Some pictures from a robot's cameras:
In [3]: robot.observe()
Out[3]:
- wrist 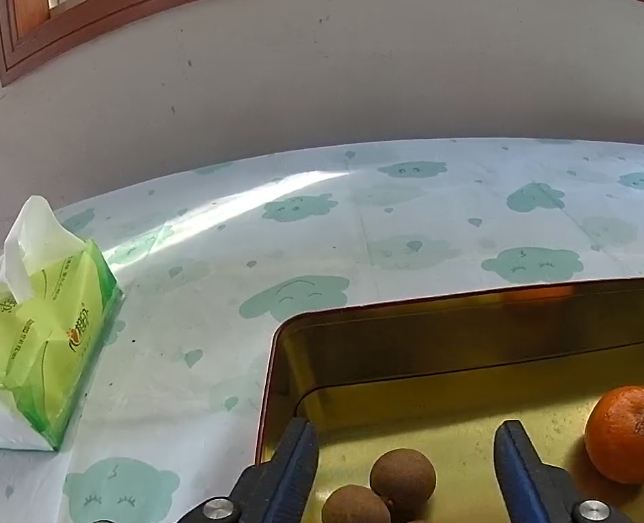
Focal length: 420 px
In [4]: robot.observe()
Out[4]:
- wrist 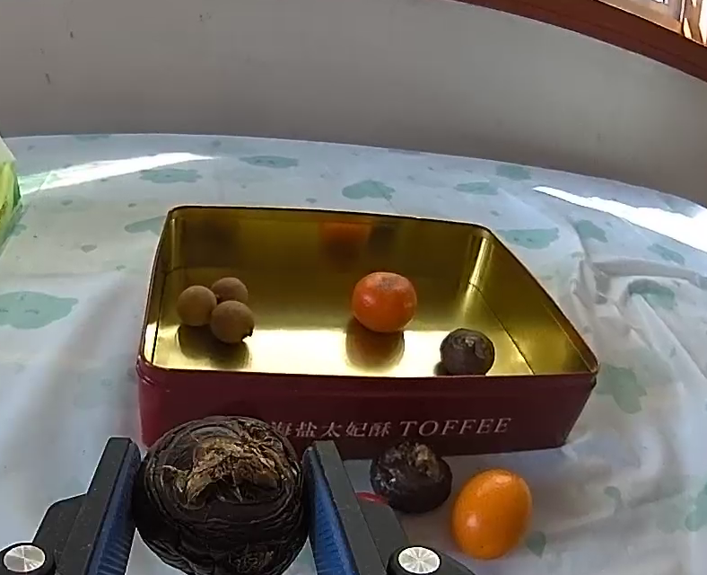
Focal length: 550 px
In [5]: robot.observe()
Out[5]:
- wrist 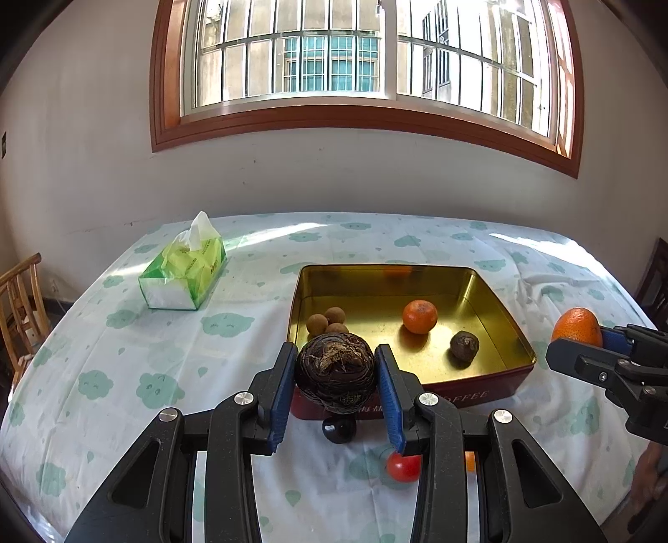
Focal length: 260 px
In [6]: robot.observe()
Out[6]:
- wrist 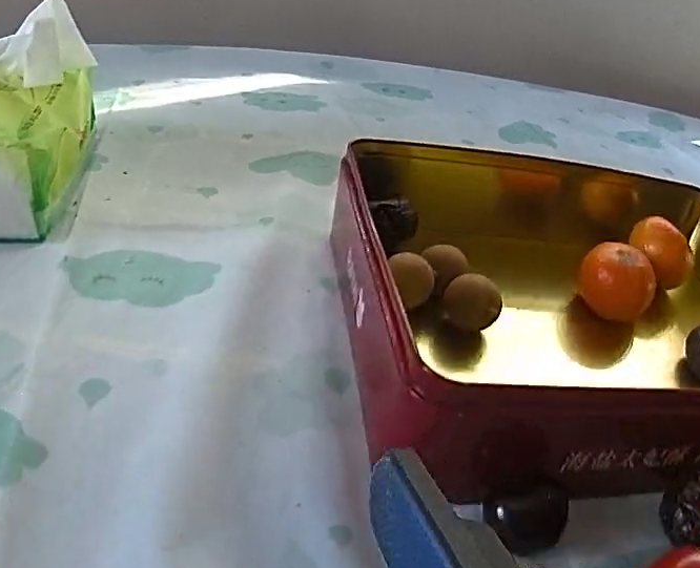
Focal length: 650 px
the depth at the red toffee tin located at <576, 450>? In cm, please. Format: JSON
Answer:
{"result_cm": 19.7}
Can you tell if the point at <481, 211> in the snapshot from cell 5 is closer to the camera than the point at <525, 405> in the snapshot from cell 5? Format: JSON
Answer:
{"result": false}
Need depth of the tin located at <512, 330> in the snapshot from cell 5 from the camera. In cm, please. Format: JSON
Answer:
{"result_cm": 23.2}
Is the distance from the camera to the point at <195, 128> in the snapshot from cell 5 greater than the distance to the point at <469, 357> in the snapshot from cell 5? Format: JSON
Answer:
{"result": true}
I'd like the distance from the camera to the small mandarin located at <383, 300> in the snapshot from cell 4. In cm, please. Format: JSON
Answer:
{"result_cm": 34.2}
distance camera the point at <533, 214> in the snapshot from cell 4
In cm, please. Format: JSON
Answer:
{"result_cm": 58.8}
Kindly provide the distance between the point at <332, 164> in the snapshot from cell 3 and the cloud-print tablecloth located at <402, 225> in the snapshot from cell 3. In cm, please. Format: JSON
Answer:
{"result_cm": 14.7}
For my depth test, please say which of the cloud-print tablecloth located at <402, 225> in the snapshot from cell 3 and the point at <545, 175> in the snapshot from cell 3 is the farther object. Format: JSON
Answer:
{"result": "point at <545, 175> in the snapshot from cell 3"}
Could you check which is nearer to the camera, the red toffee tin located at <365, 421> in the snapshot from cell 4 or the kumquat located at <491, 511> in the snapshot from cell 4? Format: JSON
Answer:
{"result": "kumquat"}
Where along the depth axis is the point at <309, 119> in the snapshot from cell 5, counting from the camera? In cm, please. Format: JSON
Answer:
{"result_cm": 59.1}
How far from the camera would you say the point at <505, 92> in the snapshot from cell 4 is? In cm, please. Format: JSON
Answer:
{"result_cm": 83.1}
